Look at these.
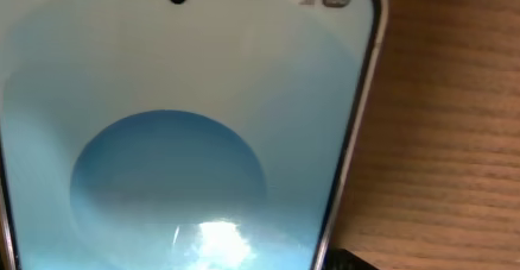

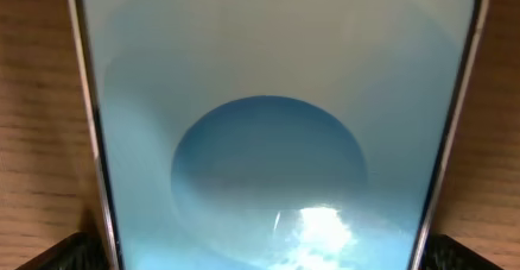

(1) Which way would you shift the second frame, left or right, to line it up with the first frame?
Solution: left
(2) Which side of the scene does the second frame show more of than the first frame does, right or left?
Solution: left
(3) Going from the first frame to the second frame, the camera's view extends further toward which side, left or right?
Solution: left
